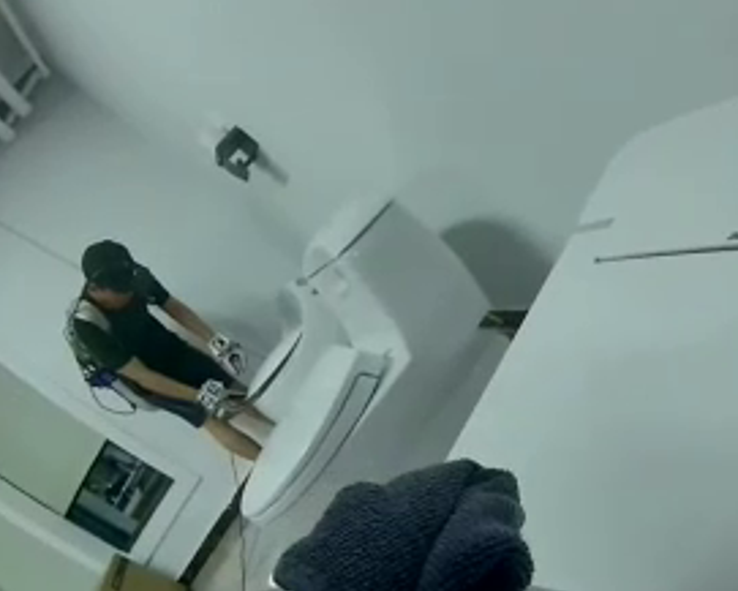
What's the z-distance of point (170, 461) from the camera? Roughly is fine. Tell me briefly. About 92 inches from the camera.
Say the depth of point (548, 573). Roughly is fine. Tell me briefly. Point (548, 573) sits about 7 inches away.
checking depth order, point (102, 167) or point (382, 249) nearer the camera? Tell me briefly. Should be point (382, 249).
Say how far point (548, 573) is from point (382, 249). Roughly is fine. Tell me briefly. My estimate is 26 inches.
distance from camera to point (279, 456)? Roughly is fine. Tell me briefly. About 33 inches.
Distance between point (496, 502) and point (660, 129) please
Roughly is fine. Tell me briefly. Around 17 inches, point to point.
